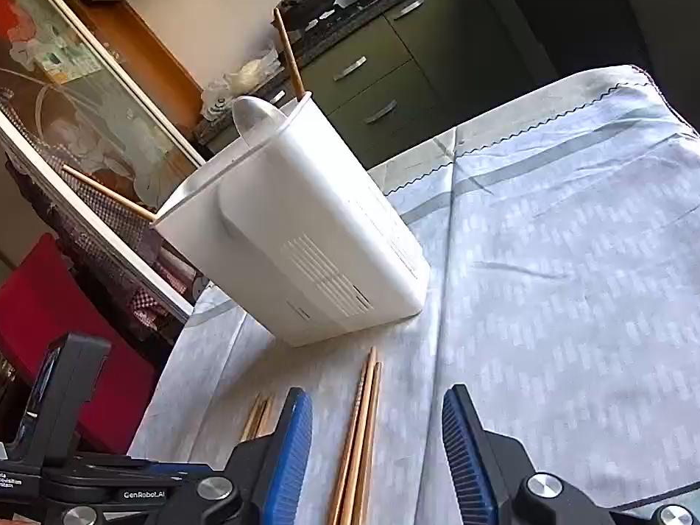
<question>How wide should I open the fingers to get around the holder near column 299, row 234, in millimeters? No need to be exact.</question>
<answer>184 millimetres.</answer>
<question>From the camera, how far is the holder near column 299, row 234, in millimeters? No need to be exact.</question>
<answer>274 millimetres.</answer>
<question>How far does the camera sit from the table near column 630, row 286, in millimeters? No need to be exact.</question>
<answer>221 millimetres.</answer>
